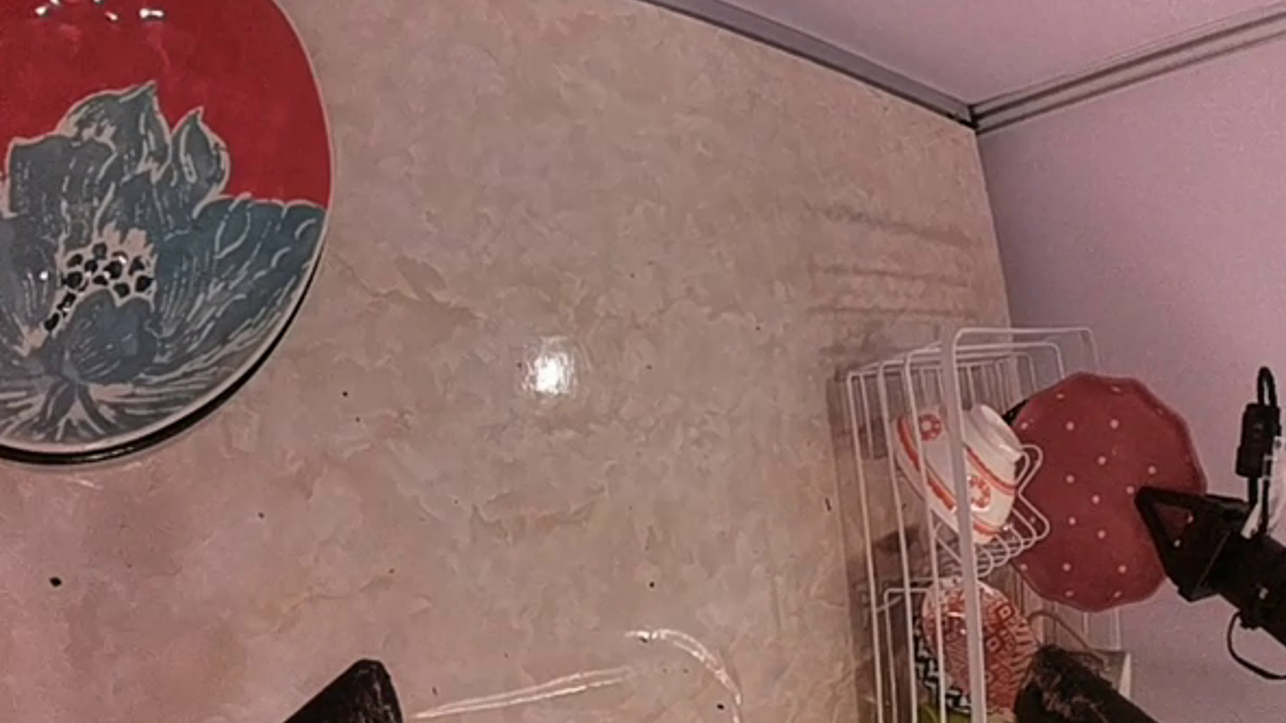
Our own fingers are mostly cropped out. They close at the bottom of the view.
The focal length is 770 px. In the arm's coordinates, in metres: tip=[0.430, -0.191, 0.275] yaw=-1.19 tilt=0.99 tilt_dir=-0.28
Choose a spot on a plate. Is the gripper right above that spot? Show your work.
Plate: at (166, 159)
Spot straight below the gripper: (277, 571)
Error right in the picture ≈ -0.072 m
Error up in the picture ≈ 0.156 m
Picture right, in the arm's axes = (cos(yaw), sin(yaw)) = (cos(-1.19), sin(-1.19)) = (0.372, -0.928)
Picture up, in the arm's axes = (-sin(yaw), cos(yaw)) = (0.928, 0.372)
Move = error right · picture right + error up · picture up = -0.072 · (0.372, -0.928) + 0.156 · (0.928, 0.372) = (0.118, 0.125) m
Goal = tip + move = (0.430, -0.191) + (0.118, 0.125) = (0.548, -0.066) m
Distance to move = √(0.118² + 0.125²) = 0.172 m
Lined up (within 0.02 m)? 0.172 ≥ 0.02, so no
